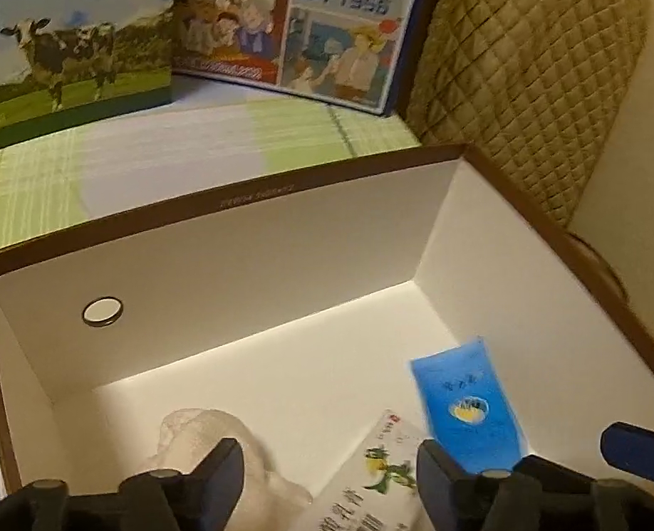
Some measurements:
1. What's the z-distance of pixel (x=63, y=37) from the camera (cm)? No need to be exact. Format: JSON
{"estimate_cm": 35}
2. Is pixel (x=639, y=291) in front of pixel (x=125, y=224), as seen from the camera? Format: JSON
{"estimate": false}
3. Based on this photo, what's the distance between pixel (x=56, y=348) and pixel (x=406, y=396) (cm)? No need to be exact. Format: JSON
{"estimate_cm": 19}
